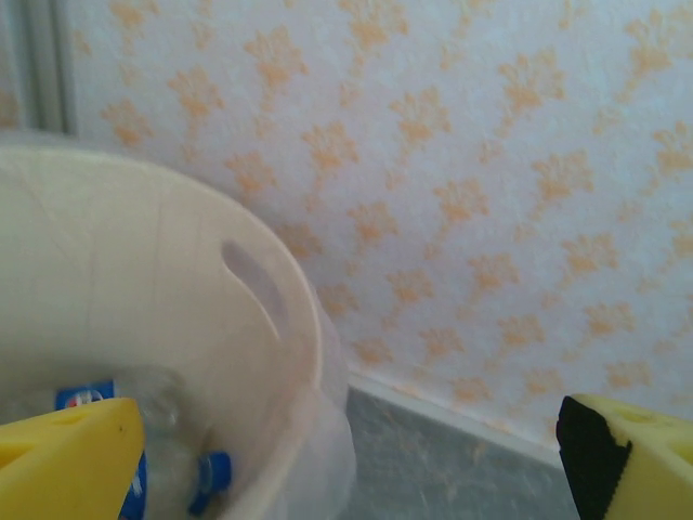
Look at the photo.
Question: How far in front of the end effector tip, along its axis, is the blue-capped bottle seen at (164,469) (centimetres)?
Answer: 17.6

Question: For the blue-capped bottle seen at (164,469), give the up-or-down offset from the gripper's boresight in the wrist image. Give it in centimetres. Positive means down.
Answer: 24.6

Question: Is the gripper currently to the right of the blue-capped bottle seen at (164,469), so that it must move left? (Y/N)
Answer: Y

